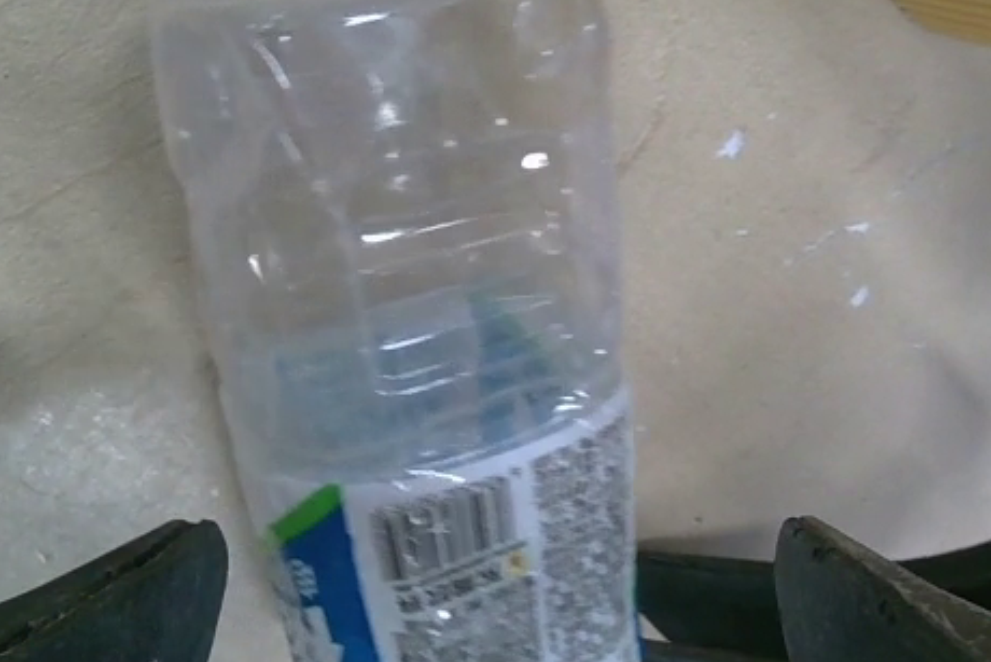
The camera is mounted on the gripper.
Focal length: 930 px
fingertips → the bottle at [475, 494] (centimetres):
0.9
